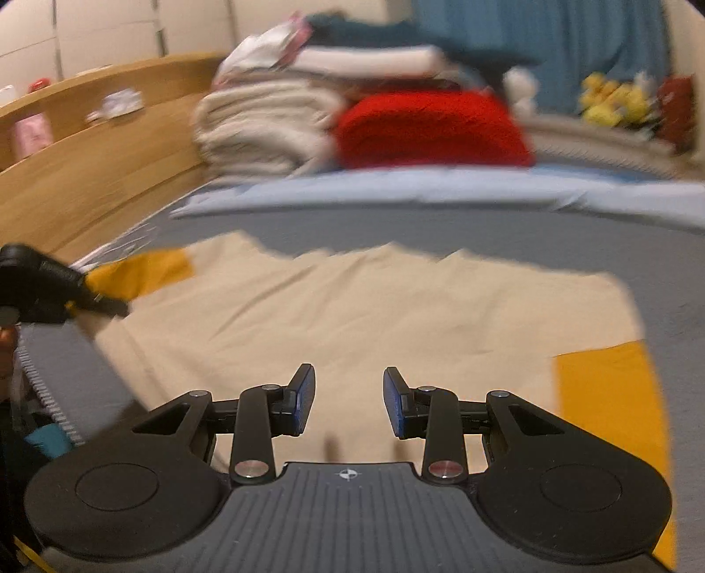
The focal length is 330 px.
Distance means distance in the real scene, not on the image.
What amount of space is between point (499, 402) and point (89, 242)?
116.9cm

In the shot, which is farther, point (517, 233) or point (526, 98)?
point (526, 98)

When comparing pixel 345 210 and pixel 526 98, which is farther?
pixel 526 98

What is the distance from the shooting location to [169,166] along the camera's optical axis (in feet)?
3.506

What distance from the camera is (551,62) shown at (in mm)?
1263

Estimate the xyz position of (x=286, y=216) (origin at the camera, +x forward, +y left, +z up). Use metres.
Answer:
(0.806, 0.163, 0.202)

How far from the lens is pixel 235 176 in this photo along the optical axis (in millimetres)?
1125

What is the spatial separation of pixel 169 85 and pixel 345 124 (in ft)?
2.533

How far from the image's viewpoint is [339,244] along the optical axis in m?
0.632

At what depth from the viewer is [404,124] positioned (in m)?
0.818

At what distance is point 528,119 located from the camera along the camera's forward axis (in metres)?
1.052

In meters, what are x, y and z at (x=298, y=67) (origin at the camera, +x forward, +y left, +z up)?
(0.918, 0.178, 0.784)

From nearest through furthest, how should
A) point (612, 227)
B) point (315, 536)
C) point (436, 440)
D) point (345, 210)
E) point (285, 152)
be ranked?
point (315, 536)
point (436, 440)
point (612, 227)
point (345, 210)
point (285, 152)

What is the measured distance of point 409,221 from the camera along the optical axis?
2.219 feet

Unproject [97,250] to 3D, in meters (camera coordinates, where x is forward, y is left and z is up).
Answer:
(0.802, 0.795, 0.145)

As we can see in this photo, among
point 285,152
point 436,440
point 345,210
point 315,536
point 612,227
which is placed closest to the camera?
point 315,536

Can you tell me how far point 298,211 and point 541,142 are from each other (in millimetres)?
1026

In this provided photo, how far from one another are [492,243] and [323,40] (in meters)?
0.963

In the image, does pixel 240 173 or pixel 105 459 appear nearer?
pixel 105 459

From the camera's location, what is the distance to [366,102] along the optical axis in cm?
87.2

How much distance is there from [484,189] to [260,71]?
85.2 cm

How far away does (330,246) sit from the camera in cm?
63.3

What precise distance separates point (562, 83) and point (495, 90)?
1044 mm
